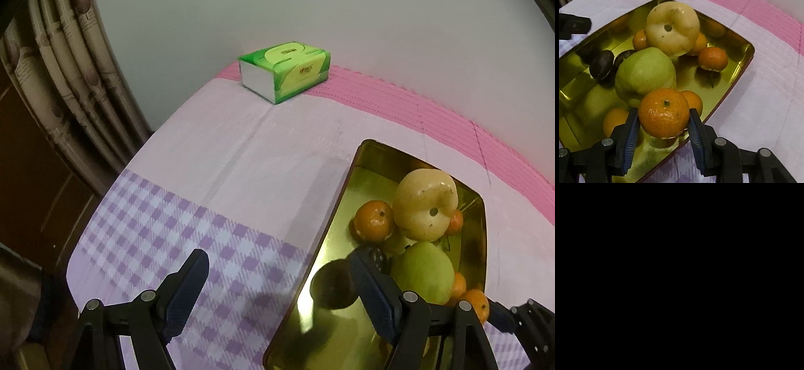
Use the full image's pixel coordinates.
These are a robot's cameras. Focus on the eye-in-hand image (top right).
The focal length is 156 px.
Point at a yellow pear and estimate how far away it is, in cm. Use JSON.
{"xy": [672, 29], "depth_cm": 18.4}
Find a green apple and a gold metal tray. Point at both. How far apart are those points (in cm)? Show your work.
Green apple: pixel (645, 74), depth ~ 15.1 cm
Gold metal tray: pixel (576, 79), depth ~ 22.0 cm
Difference across the image ~ 12.0 cm
Depth difference = 22.0 - 15.1 = 6.9 cm
Straight-line distance = sqrt(difference across the image**2 + depth difference**2) = sqrt(12.0**2 + 6.9**2) = 13.8 cm
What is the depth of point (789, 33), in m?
0.264
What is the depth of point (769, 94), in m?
0.192
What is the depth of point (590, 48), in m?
0.220
